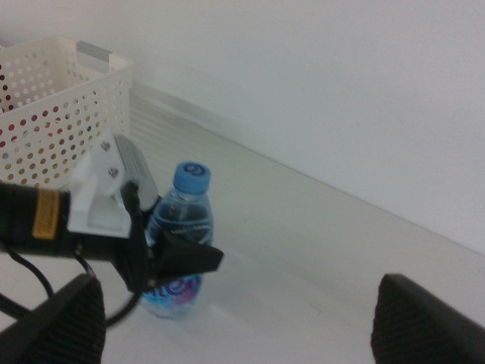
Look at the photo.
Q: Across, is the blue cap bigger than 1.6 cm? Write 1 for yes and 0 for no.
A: 1
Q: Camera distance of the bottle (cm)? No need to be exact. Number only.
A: 39
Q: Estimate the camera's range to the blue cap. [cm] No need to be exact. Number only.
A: 38
